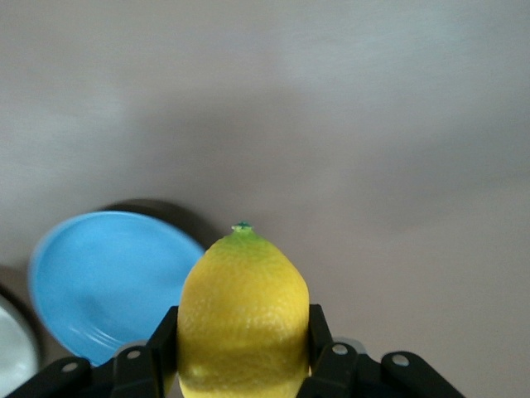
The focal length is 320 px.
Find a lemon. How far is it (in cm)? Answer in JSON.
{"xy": [243, 308], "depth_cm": 12.7}
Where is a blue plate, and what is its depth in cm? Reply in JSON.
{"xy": [109, 271], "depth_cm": 34.3}
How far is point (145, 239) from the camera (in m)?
0.327
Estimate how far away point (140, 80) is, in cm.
28.5
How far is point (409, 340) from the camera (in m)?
0.362
